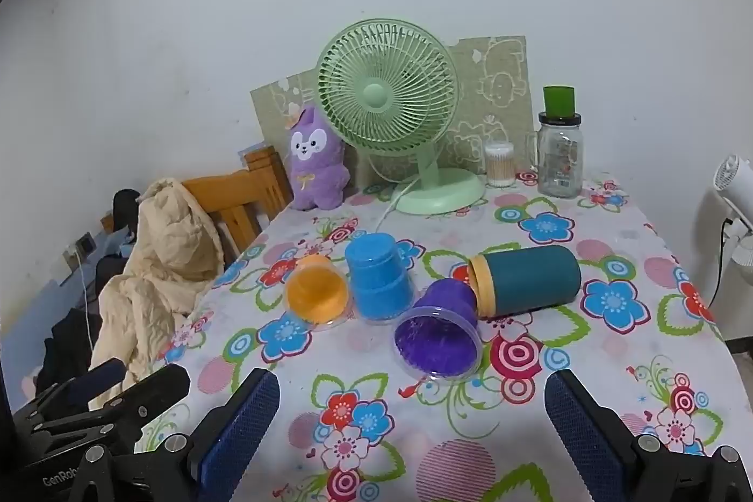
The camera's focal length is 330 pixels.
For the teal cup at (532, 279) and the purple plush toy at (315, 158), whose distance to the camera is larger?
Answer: The purple plush toy.
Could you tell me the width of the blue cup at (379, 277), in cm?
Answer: 6.1 cm.
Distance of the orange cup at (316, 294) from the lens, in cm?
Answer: 38.2 cm.
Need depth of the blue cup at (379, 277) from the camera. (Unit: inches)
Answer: 12.8 in.
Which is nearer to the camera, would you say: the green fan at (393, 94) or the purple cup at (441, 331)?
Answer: The purple cup.
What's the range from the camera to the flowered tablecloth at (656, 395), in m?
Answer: 0.214 m.
